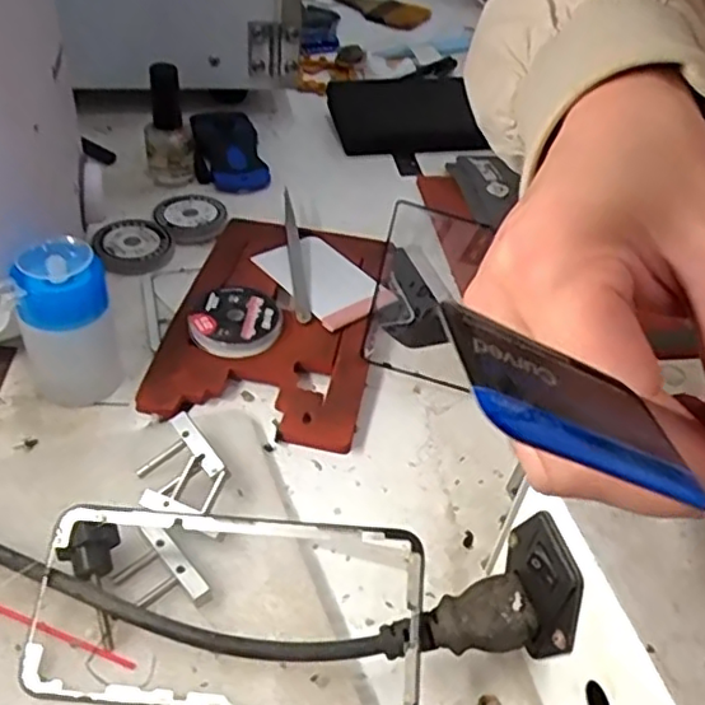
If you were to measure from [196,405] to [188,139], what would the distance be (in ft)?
0.719

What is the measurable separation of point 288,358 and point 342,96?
1.021ft

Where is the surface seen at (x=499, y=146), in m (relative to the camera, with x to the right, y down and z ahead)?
(0.064, -0.090, 0.320)

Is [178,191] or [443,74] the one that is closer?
[178,191]

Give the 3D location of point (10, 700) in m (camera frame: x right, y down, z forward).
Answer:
(-0.119, 0.121, 0.254)

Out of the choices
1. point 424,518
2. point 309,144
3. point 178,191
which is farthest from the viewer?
point 309,144

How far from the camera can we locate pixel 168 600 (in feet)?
0.940

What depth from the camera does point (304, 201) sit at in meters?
0.497

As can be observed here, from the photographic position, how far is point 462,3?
31.21 inches

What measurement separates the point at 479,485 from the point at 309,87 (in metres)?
0.422

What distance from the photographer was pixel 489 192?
52.8 centimetres

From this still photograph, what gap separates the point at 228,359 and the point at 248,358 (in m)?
0.011

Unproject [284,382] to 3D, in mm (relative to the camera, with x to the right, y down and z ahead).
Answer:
(-35, 15, 377)

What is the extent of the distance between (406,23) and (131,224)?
1.457 ft

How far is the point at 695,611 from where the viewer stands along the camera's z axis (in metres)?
0.221

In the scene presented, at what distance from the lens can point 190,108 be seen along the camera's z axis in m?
0.549

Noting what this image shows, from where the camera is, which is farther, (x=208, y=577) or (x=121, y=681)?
(x=208, y=577)

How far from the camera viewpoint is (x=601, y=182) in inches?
7.08

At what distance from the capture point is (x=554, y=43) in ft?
0.886

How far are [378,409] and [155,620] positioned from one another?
0.159 meters

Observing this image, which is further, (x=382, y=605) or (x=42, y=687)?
(x=382, y=605)

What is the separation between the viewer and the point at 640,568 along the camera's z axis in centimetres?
23.0

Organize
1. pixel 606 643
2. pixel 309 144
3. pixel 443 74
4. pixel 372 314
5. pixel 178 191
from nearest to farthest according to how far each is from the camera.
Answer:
pixel 606 643
pixel 372 314
pixel 178 191
pixel 309 144
pixel 443 74
